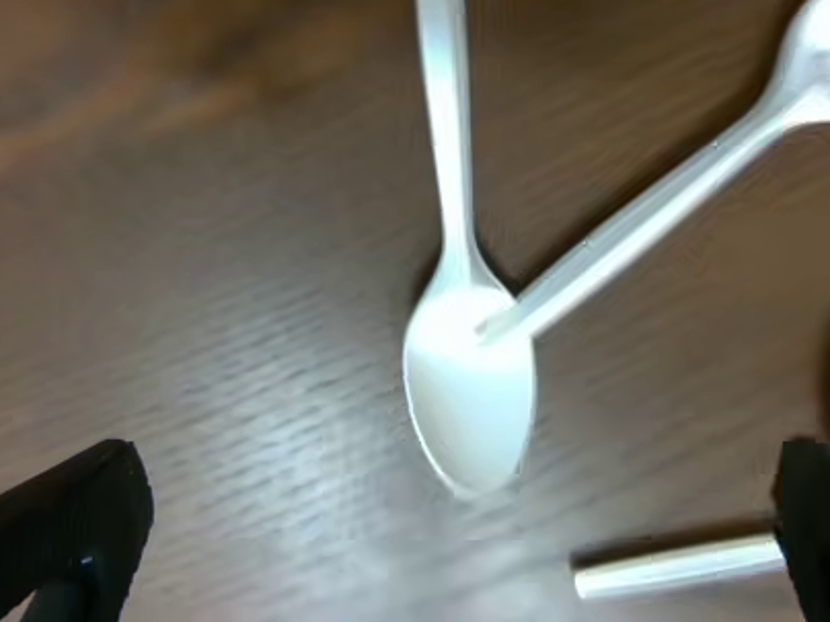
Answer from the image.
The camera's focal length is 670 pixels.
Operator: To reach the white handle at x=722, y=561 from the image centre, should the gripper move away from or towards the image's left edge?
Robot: away from
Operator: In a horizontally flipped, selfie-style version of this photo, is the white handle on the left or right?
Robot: left
